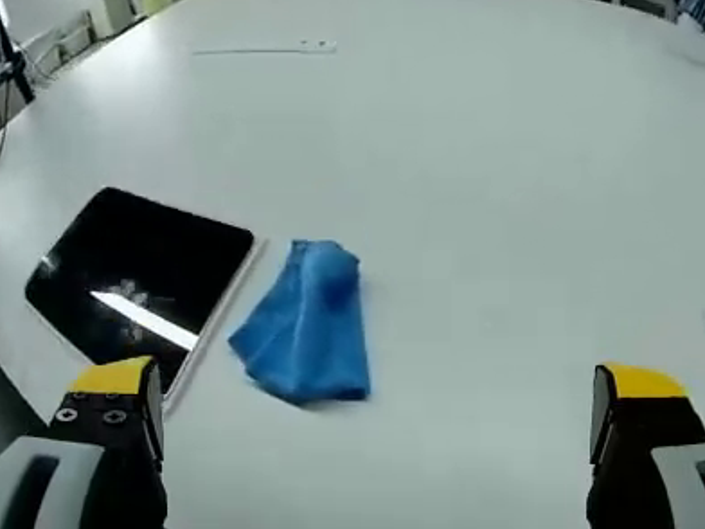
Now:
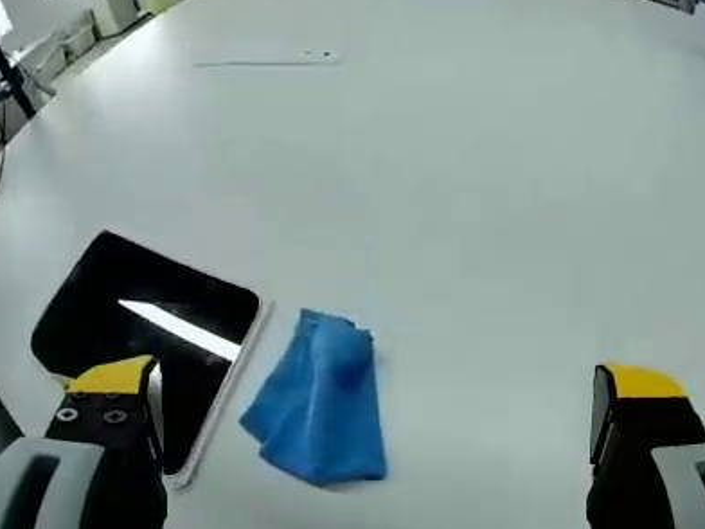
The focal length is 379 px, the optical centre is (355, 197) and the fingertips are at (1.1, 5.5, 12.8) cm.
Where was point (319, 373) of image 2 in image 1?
[307, 292]
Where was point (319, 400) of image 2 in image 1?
[306, 318]
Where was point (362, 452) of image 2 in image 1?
[346, 367]
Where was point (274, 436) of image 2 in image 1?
[261, 354]
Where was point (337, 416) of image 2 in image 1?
[323, 333]
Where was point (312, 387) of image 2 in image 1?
[299, 307]
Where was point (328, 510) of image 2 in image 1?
[311, 432]
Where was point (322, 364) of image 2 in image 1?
[311, 282]
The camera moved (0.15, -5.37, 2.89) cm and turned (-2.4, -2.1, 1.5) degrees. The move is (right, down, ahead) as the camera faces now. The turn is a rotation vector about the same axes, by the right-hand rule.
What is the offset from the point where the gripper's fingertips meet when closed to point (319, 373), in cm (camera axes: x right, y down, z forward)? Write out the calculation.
In image 1: (307, 292)
Lens distortion: too large to triangulate
Depth by eye ≈ 20.7 cm
Right of the camera ≈ -2.1 cm
Down from the camera ≈ 10.5 cm
Offset = (right, down, depth) − fingertips = (-2.1, 10.5, 20.7) − (1.1, 5.5, 12.8) = (-3.2, 5.0, 7.9) cm
Is that point where the fingertips would close? no
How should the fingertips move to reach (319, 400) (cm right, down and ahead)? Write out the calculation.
In image 1: (306, 318)
Lens distortion: too large to triangulate
Depth by eye ≈ 19.7 cm
Right of the camera ≈ -2.1 cm
Down from the camera ≈ 11.8 cm
Offset = (right, down, depth) − fingertips = (-2.1, 11.8, 19.7) − (1.1, 5.5, 12.8) = (-3.2, 6.3, 6.9) cm
Is that point where the fingertips would close? no
